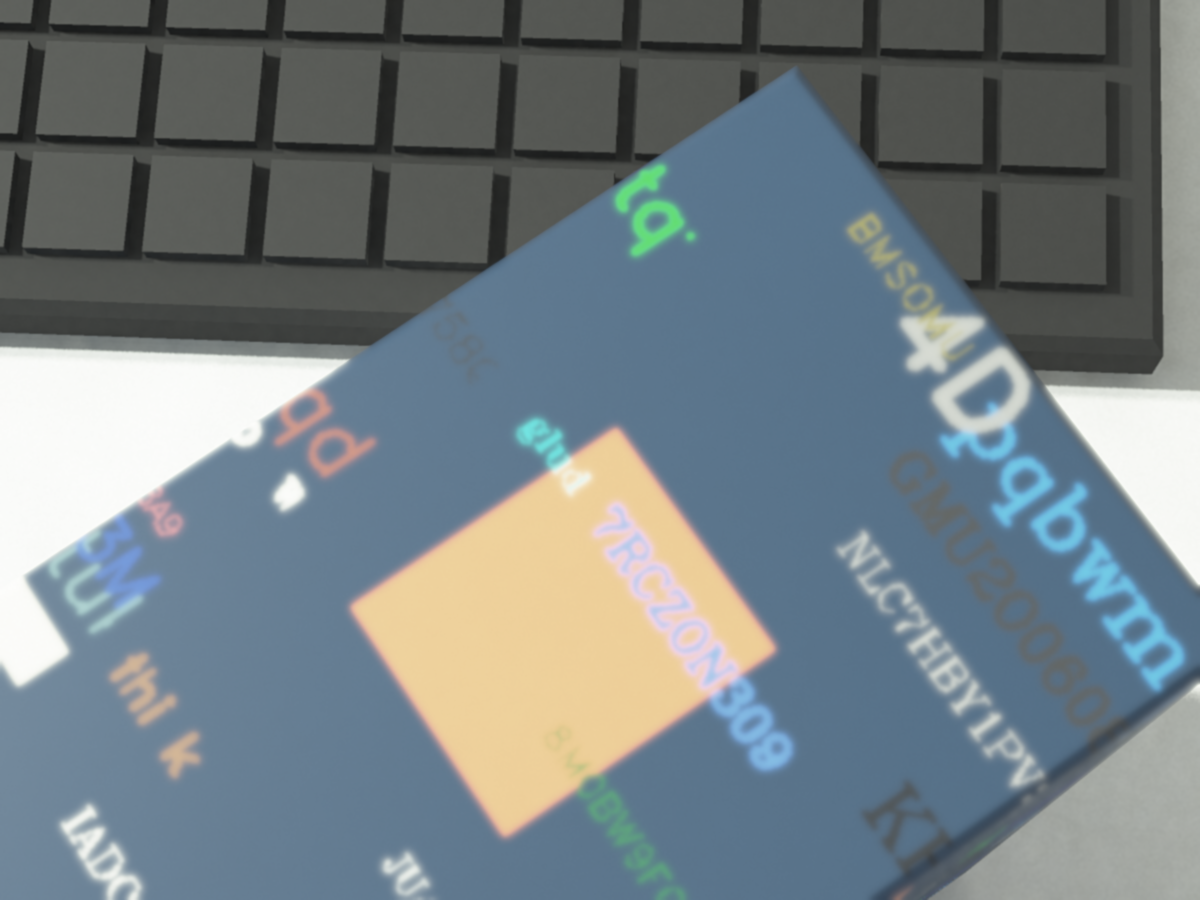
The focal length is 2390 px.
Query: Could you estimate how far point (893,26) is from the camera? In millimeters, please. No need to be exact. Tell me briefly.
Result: About 377 millimetres.
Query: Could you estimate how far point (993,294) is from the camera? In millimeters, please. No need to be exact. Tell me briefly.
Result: About 368 millimetres.
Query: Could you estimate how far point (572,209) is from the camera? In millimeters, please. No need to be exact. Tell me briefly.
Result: About 372 millimetres.
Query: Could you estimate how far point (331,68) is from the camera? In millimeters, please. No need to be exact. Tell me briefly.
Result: About 379 millimetres.
